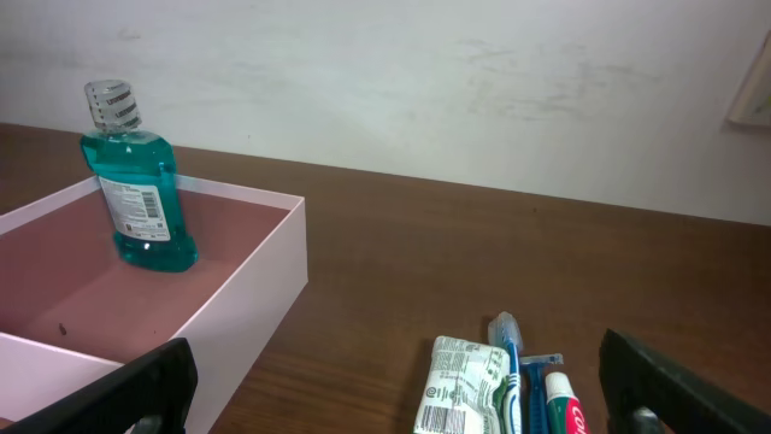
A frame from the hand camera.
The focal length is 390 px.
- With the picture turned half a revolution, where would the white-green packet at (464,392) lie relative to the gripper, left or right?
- left
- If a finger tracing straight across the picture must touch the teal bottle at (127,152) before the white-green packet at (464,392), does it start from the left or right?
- left
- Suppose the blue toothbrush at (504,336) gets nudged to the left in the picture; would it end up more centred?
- yes
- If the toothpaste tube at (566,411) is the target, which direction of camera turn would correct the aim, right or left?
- right
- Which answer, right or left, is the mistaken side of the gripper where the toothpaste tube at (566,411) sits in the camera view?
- left
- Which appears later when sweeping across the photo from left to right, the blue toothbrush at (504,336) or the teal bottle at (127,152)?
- the blue toothbrush
